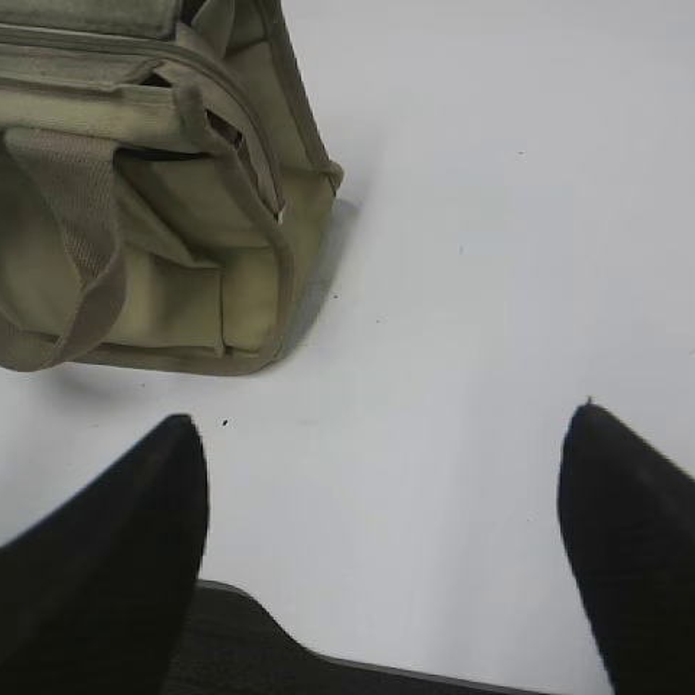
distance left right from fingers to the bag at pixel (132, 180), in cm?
left 10.3 cm
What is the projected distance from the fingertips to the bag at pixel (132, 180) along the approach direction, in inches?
8.0 in
